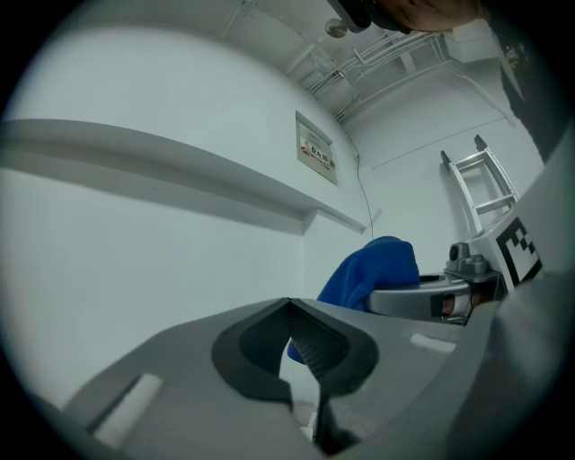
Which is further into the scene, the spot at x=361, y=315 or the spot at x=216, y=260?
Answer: spot at x=216, y=260
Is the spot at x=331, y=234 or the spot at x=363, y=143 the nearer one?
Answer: spot at x=331, y=234
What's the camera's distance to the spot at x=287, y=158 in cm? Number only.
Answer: 60.3
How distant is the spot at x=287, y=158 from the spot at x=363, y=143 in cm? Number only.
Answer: 120.4
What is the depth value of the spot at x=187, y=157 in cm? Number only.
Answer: 38.4
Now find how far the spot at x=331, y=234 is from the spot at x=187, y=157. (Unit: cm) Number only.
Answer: 79.1
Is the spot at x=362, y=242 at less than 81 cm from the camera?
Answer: No
